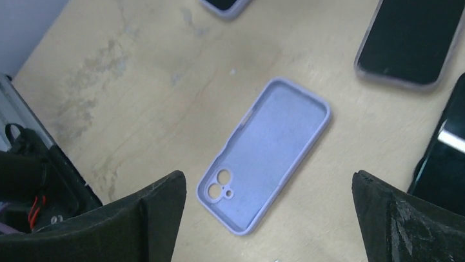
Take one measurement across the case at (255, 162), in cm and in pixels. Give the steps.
Real size ≈ 15.5 cm
Opposite edges: (217, 217), (306, 90)
Size in the image = √((306 - 217)² + (217 - 90)²) = 155 px
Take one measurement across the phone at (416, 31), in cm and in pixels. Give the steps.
Real size ≈ 7.5 cm
Opposite edges: (375, 14), (453, 46)
Size in the image = √((453 - 375)² + (46 - 14)²) = 84 px
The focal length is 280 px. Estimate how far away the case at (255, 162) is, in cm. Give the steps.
Depth = focal length × real size / size in the image = 280 × 15.5 / 155 = 28.0 cm
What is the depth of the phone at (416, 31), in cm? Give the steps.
Depth = focal length × real size / size in the image = 280 × 7.5 / 84 = 25.0 cm
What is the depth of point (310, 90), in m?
0.283
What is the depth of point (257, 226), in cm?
26.6
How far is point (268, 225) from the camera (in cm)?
26.2
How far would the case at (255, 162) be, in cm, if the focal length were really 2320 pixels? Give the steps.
Depth = focal length × real size / size in the image = 2320 × 15.5 / 155 = 232.0 cm
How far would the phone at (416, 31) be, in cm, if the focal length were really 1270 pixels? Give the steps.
Depth = focal length × real size / size in the image = 1270 × 7.5 / 84 = 113.4 cm
